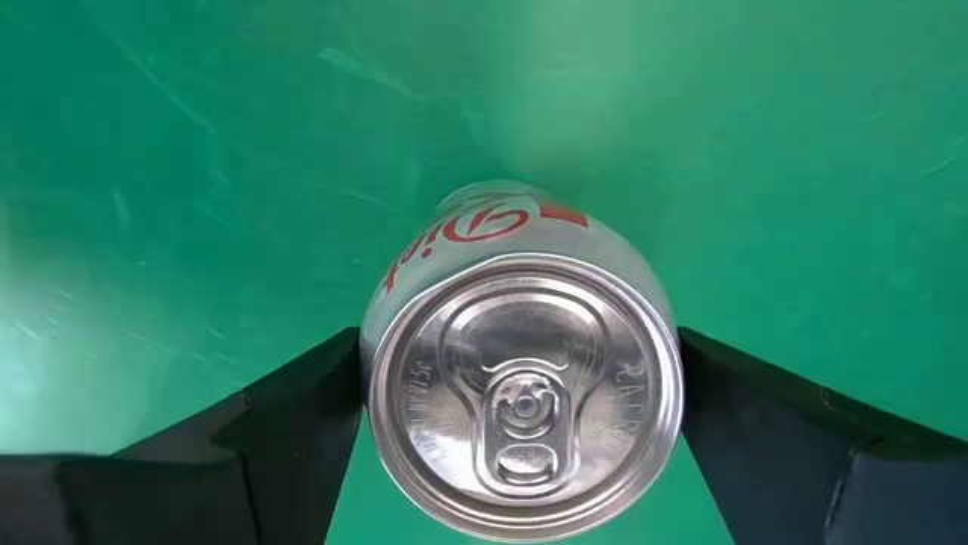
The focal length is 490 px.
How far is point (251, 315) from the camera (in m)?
0.230
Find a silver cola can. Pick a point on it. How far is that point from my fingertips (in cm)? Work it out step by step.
Where the fingertips would meet: pixel (530, 356), depth: about 10.9 cm
Silver cola can: pixel (519, 347), depth: about 8.9 cm
Ahead = object depth - fingertip depth = 8.9 - 10.9 = -2.0 cm
Right of the fingertips: about -0.4 cm
Down from the fingertips: about -0.5 cm
Total distance = sqrt(ahead^2 + right^2 + down^2) = sqrt((-2.0)^2 + (-0.4)^2 + (-0.5)^2) = 2.1 cm
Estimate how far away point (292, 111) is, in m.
0.201
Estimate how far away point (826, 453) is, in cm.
6.3
